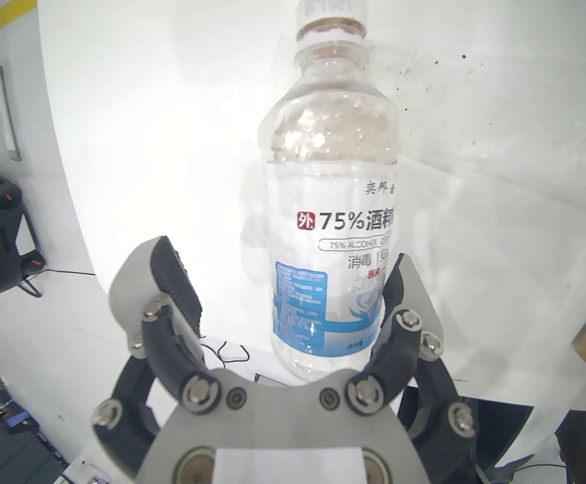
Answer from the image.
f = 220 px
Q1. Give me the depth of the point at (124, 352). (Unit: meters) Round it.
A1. 1.41

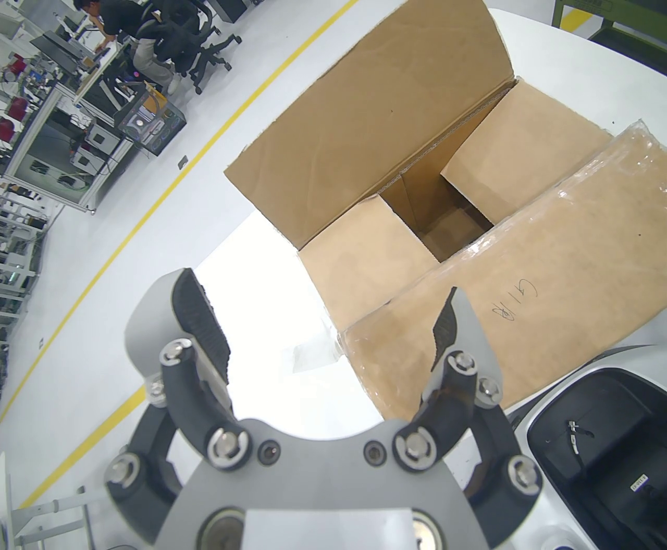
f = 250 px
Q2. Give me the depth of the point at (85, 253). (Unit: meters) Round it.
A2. 2.61

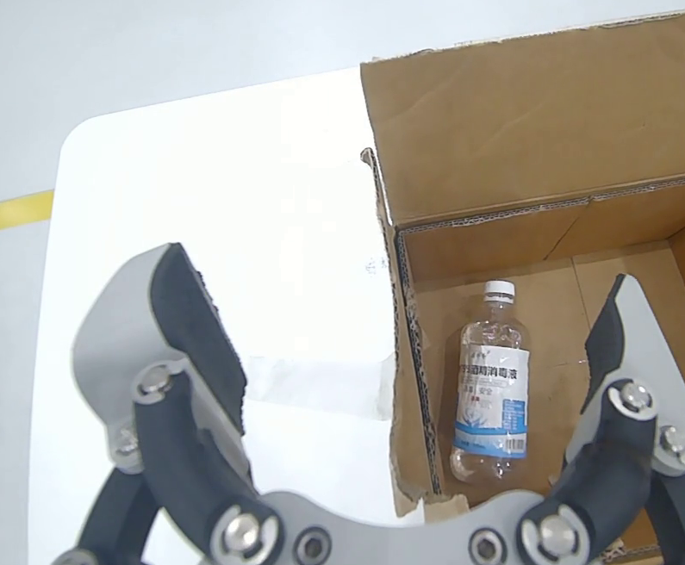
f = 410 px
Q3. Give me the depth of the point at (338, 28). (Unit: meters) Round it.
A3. 1.32

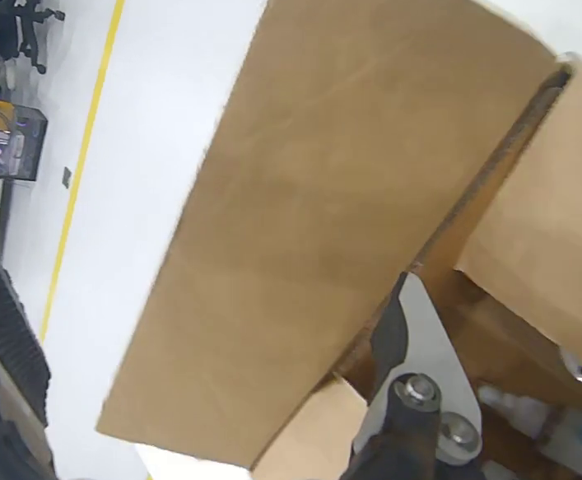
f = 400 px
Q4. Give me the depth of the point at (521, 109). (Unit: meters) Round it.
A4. 0.20

